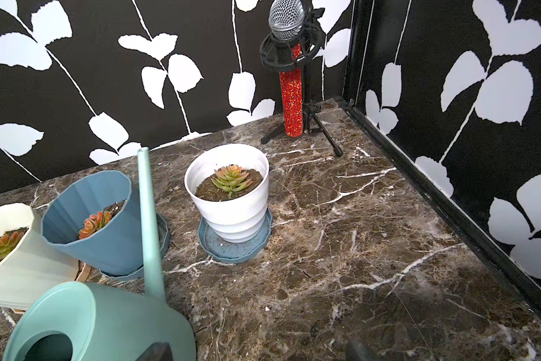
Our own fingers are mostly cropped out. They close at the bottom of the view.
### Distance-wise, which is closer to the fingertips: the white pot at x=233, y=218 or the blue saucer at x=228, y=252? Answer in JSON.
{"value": "white pot"}

